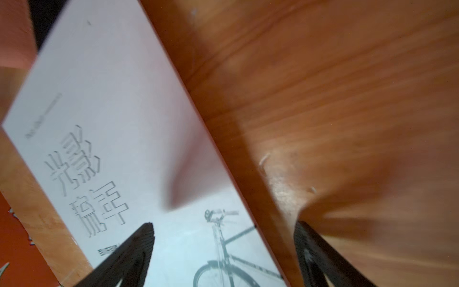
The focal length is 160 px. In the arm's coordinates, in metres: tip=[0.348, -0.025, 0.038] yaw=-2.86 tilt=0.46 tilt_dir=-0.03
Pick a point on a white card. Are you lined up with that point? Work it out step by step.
White card: at (104, 127)
Where the gripper would land: (235, 215)
Offset right in the picture ≈ -0.097 m
Offset up in the picture ≈ 0.049 m
Picture right, in the arm's axes = (cos(yaw), sin(yaw)) = (cos(-2.86), sin(-2.86)) = (-0.961, -0.278)
Picture up, in the arm's axes = (-sin(yaw), cos(yaw)) = (0.278, -0.961)
Move = offset right * picture right + offset up * picture up = -0.097 * (-0.961, -0.278) + 0.049 * (0.278, -0.961) = (0.107, -0.020) m
Goal = tip + move = (0.348, -0.025) + (0.107, -0.020) = (0.455, -0.045) m
Distance to move = sqrt(0.107^2 + (-0.020)^2) = 0.109 m
Lined up (within 0.02 m)? 0.109 >= 0.02, so no
